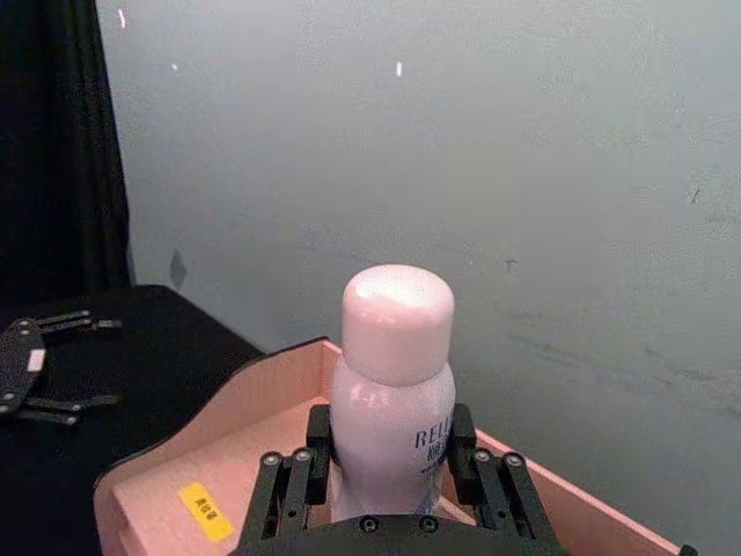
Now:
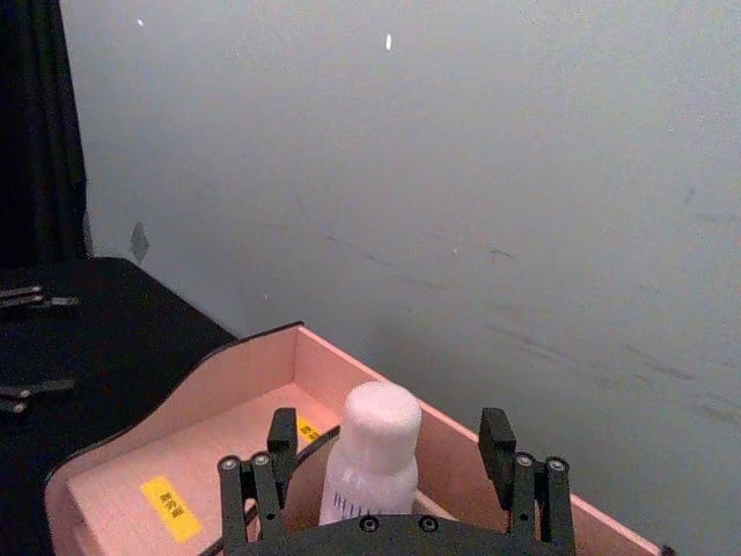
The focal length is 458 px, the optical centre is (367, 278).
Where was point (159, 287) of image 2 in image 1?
[196, 311]
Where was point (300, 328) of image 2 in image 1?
[325, 342]
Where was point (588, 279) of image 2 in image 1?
[602, 284]
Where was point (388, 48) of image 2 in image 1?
[399, 74]
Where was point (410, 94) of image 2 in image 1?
[421, 115]
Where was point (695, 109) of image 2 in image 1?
[693, 112]
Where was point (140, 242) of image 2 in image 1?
[178, 269]
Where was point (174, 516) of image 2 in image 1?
[208, 519]
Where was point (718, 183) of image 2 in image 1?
[723, 183]
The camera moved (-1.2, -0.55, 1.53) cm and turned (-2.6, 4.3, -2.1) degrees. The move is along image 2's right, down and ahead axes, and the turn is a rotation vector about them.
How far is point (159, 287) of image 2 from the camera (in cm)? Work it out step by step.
Match in image 1: (196, 311)
Lens distortion: small
Without the rotation = (196, 311) rotated by (2.6, -4.3, 2.1) degrees = (155, 284)
Shift in x = 155 - 159 = -4 px, too small to triangulate
Estimated depth ≈ 71.1 cm
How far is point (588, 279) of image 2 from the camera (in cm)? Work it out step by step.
Match in image 1: (602, 284)
Lens distortion: small
Without the rotation = (602, 284) rotated by (2.6, -4.3, 2.1) degrees = (560, 271)
Shift in x = 560 - 588 = -28 px
Pixels from centre = 560 - 367 = 193 px
Depth = (focal length * move right - pixels from centre * move ahead) / shift = (458 * (-1.2) - 193 * 1.53) / (-28) = (-549.6 - 295.29) / (-28) = -844.89 / (-28) = 30.2 cm
